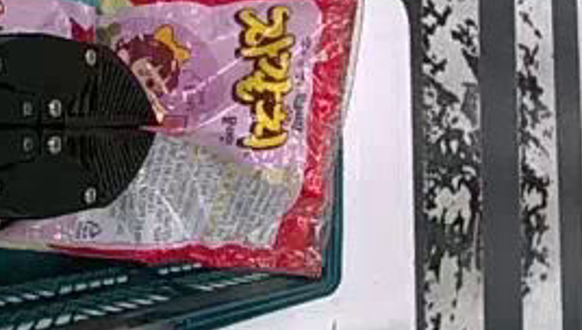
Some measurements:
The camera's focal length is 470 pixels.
### Find the distance between the surface at <520, 170> and the surface at <494, 29>.
2.3 ft

### Which one is closer up, the surface at <496, 179> or the surface at <407, 113>?
Looks like the surface at <407, 113>.

### What distance separates the surface at <574, 16> from the camera?
Its depth is about 8.7 ft.

### Work out how far the surface at <494, 29> is from the camera's viewpoint.
Its depth is about 7.0 ft.

### When you look at this picture and think about how far things are from the camera, which would you say is nearer, the surface at <574, 207> or the surface at <509, 200>?
The surface at <509, 200>.

### How far from the camera would you say the surface at <520, 170> is?
Approximately 7.4 ft.

